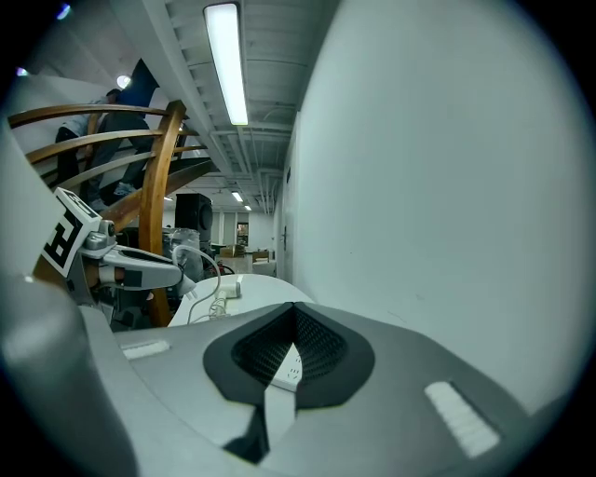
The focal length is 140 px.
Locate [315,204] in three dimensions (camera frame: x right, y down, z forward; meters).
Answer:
(0.090, -0.140, 0.635)

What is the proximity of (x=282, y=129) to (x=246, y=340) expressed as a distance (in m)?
1.862

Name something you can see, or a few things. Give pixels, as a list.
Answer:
- slit (284, 369)

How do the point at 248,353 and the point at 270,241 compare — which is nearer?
the point at 248,353

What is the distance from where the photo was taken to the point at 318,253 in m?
0.593

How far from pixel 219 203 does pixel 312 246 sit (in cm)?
400.3

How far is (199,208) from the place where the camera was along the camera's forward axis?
2.086 m

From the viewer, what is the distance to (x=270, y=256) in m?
4.309

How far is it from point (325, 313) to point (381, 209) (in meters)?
0.236

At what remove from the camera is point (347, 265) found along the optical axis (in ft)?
1.183

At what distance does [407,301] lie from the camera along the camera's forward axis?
17.4 cm

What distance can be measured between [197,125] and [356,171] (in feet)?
6.375

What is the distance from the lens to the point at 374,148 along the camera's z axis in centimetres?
24.4

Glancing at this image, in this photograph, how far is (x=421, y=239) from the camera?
0.528ft

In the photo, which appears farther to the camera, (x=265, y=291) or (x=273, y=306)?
(x=265, y=291)

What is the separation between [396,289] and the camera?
0.200m

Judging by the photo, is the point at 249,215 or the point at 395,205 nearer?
the point at 395,205

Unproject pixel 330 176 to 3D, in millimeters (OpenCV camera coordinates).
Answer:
(122, -208, 474)
